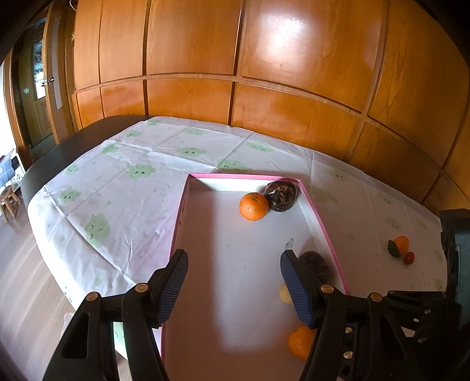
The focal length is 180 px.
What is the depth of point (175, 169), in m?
0.330
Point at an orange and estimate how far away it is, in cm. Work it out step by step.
Position in the image: (253, 204)
Edges: (239, 206), (268, 206)
Size in the image = 268 − 239 = 29 px
Real size ≈ 3.9 cm
Depth = focal length × real size / size in the image = 180 × 3.9 / 29 = 24.2 cm
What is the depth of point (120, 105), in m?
0.630
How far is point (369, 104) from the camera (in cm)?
32.8
